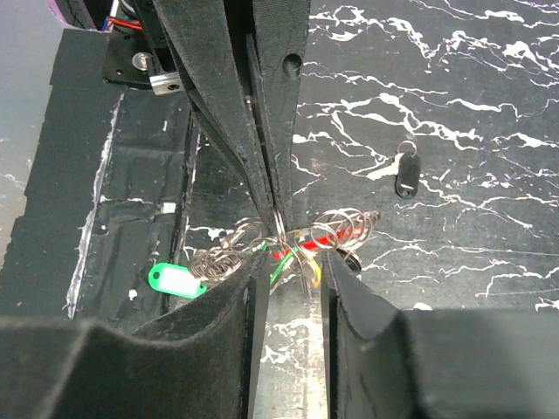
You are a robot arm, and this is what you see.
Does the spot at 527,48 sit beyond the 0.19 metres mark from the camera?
Yes
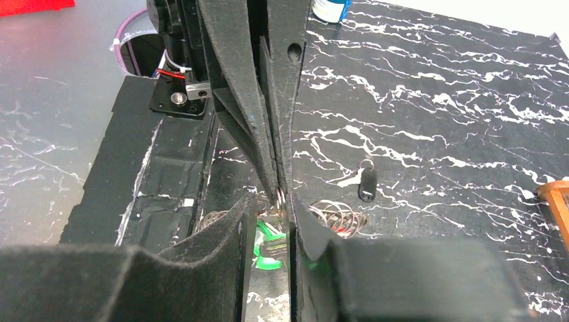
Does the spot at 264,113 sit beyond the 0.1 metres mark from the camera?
Yes
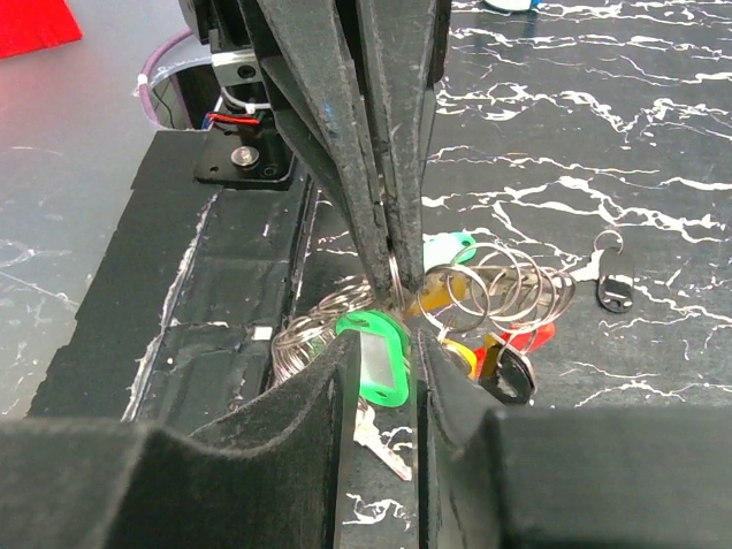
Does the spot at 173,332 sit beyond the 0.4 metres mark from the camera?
No
